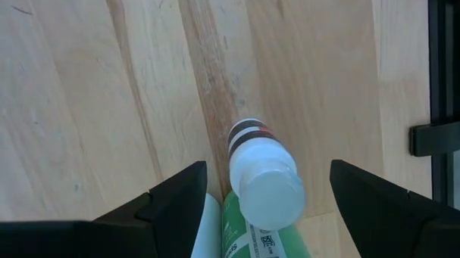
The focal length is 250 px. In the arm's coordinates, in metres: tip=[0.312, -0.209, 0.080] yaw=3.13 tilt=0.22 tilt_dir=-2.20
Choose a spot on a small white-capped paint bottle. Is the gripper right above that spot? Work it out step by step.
Small white-capped paint bottle: at (267, 184)
Going straight down, the gripper lands at: (267, 168)
Offset right in the image ≈ -0.002 m
Offset up in the image ≈ -0.002 m
Image right, in the arm's axes = (cos(yaw), sin(yaw)) = (cos(3.13), sin(3.13)) = (-1.000, 0.012)
Image up, in the arm's axes = (-sin(yaw), cos(yaw)) = (-0.012, -1.000)
Move = offset right * image right + offset up * image up = -0.002 * (-1.000, 0.012) + (-0.002) * (-0.012, -1.000) = (0.002, 0.002) m
Goal = tip + move = (0.312, -0.209) + (0.002, 0.002) = (0.314, -0.207) m
Length of the move = sqrt(0.002^2 + 0.002^2) = 0.003 m
Lined up (within 0.02 m)? 0.003 < 0.02, so yes
